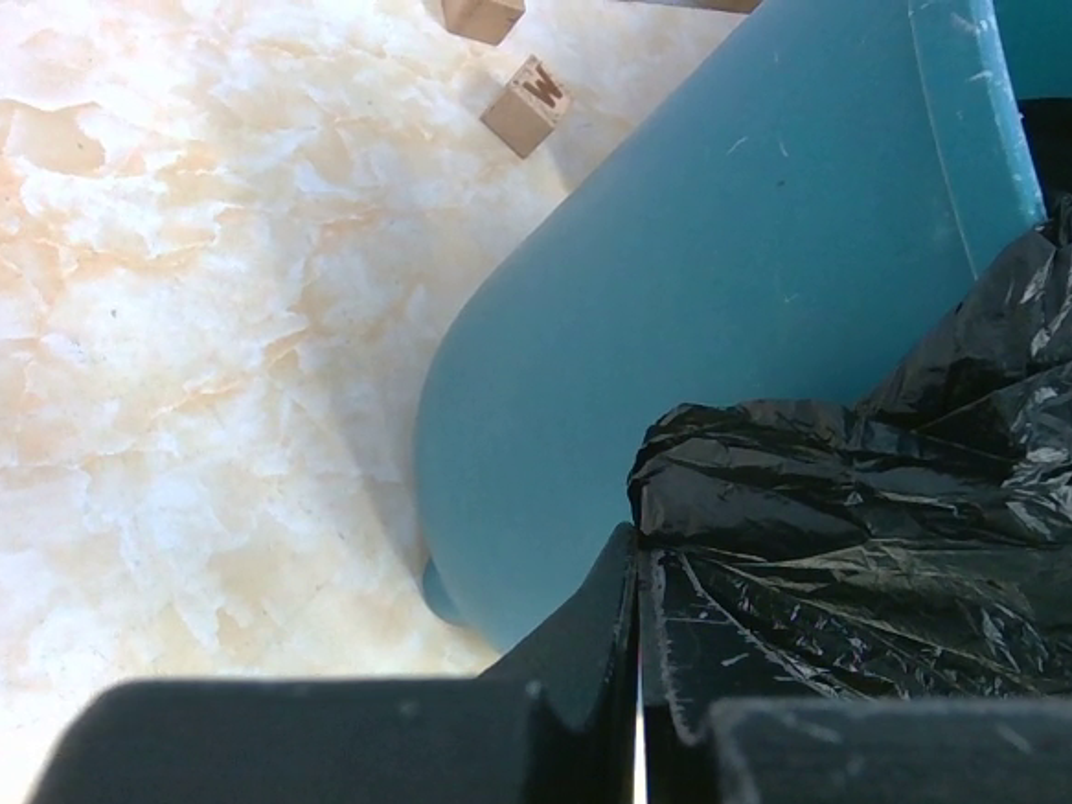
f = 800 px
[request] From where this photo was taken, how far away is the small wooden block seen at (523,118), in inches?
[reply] 15.5 in
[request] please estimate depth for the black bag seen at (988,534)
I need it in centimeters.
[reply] 11.6 cm
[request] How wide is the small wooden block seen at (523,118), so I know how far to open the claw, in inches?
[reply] 1.5 in
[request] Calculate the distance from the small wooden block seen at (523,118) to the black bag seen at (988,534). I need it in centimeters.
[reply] 34.5 cm
